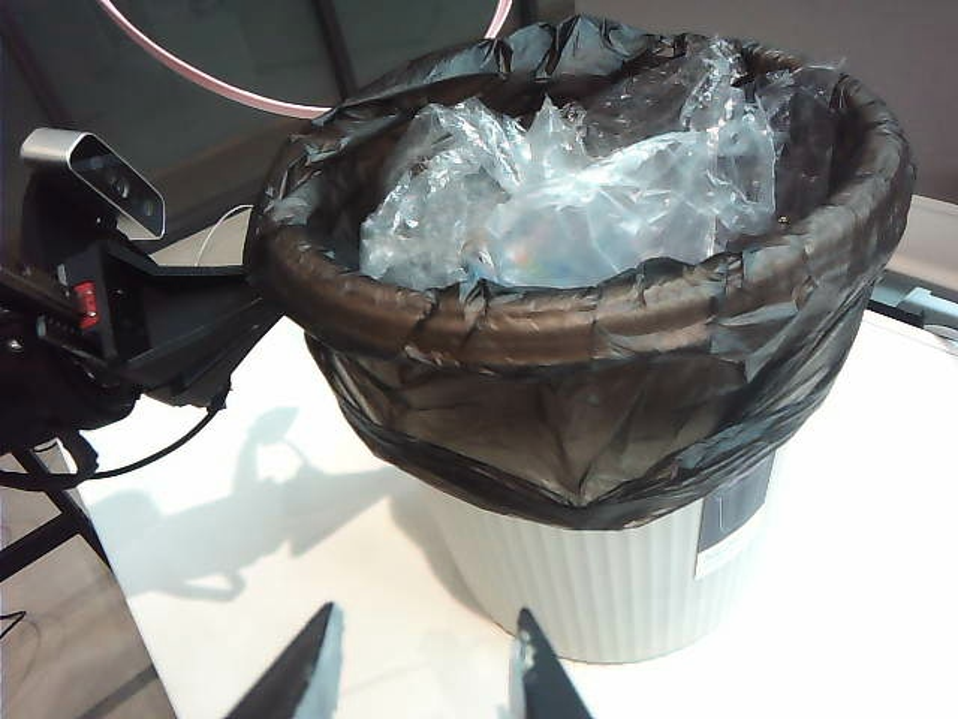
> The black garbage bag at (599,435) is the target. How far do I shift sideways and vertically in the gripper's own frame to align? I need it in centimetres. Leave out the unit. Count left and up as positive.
(-4.2, -5.0)
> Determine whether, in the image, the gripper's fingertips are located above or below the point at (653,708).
above
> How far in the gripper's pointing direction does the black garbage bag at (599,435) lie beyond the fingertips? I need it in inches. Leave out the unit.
4.2
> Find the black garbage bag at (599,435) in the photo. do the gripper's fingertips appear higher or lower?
lower
